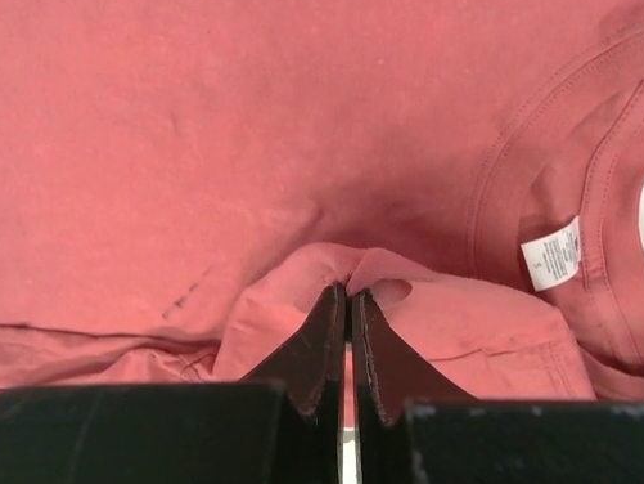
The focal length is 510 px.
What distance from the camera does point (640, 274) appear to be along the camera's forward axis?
0.232 m

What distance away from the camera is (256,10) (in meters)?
0.213

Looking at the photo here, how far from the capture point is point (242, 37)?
0.721 feet

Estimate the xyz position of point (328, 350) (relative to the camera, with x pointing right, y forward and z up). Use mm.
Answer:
(1, 94, -20)

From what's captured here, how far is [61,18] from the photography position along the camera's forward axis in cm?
23.0

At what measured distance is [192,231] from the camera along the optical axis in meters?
0.274

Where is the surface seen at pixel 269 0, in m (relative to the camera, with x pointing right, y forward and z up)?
(-0.022, 0.210, 0.100)

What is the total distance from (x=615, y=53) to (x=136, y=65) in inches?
8.14

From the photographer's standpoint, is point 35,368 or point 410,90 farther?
point 35,368

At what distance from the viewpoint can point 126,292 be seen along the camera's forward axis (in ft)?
0.992

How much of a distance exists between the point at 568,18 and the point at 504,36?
0.083 ft

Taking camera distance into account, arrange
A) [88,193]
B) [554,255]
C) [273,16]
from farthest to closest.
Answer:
[88,193] > [554,255] > [273,16]

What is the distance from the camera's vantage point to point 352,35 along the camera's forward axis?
0.211 meters

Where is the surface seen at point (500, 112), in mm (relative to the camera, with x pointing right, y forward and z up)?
(78, 215, 56)

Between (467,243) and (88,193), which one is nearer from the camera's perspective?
(467,243)

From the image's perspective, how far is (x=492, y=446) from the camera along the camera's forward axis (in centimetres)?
3.1

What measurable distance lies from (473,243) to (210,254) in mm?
140

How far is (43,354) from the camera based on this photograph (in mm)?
330

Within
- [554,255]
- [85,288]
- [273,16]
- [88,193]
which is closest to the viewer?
[273,16]

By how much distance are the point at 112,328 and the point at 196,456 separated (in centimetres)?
31.1

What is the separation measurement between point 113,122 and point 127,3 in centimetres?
5.7

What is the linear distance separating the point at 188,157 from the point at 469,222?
14.1 cm
